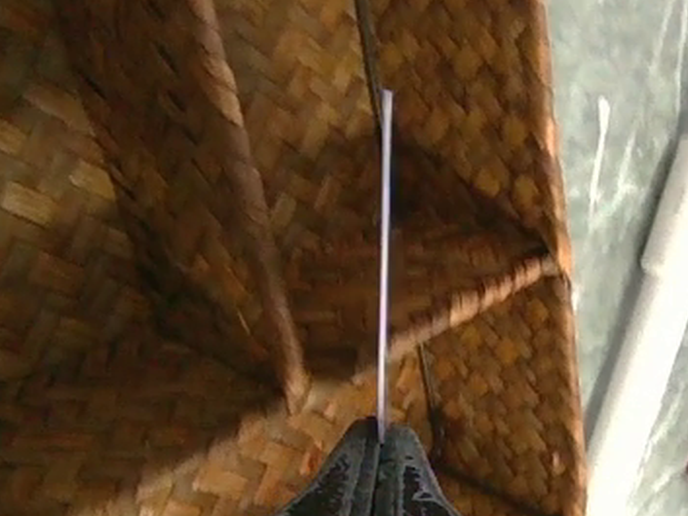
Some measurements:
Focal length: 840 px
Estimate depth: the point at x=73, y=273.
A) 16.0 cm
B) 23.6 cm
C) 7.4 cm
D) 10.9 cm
B

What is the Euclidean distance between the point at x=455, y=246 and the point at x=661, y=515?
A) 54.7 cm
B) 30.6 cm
B

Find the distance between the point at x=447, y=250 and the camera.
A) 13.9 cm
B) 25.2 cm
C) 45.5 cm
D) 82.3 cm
B

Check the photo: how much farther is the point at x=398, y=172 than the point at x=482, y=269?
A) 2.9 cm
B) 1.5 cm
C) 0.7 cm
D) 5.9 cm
D

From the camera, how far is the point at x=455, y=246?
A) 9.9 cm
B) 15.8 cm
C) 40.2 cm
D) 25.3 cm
D

